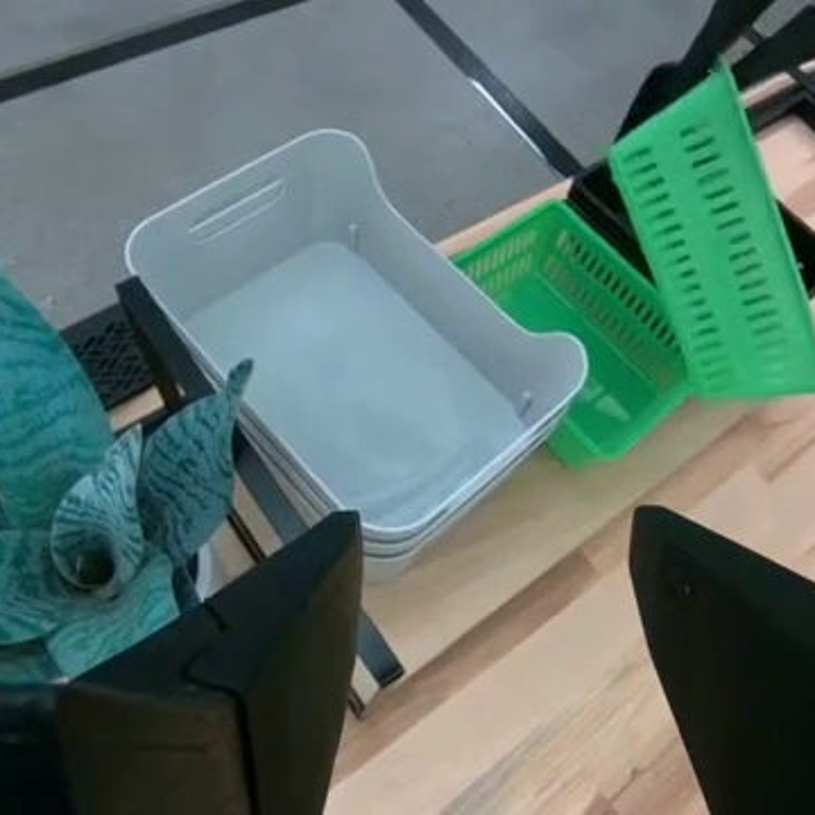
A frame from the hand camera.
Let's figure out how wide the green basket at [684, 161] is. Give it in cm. 6.2
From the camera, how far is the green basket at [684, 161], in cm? 33.4
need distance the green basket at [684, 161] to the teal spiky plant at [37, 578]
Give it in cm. 33.5
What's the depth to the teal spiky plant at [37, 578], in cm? 30.0
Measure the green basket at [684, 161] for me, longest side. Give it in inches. 5.7
